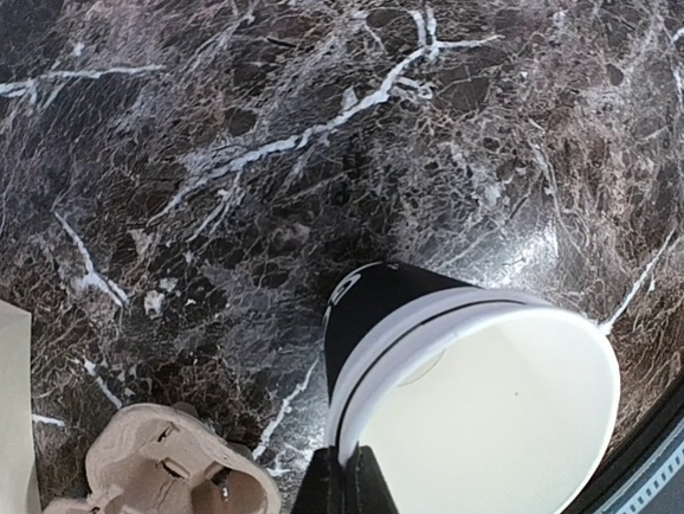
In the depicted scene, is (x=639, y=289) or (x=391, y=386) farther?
(x=639, y=289)

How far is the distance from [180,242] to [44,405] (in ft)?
0.533

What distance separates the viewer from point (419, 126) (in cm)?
21.1

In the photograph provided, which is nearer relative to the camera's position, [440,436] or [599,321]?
[440,436]

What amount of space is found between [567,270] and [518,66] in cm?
13.0

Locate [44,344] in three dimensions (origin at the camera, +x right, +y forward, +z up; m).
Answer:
(-0.192, 0.210, -0.057)

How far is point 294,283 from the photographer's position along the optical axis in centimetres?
21.8

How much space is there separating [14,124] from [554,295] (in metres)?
0.359

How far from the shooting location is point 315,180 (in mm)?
211

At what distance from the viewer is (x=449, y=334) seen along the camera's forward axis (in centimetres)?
8.4

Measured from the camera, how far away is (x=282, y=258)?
0.215 metres

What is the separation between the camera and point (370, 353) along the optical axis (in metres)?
0.097

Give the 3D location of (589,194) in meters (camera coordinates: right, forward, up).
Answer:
(0.160, 0.226, 0.039)

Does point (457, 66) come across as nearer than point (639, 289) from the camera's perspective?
Yes

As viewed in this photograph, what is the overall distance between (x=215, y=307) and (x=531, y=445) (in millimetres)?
170

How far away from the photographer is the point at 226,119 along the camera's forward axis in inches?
7.94

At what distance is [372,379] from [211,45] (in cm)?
19.4

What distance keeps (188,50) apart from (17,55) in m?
0.127

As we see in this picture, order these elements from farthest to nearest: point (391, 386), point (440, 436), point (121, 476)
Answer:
point (121, 476), point (440, 436), point (391, 386)

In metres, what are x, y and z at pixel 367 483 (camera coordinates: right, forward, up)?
(0.005, 0.073, -0.046)

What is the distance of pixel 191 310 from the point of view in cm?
21.5

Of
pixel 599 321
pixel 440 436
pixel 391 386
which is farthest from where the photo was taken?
pixel 599 321

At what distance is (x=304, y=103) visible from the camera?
0.204 m
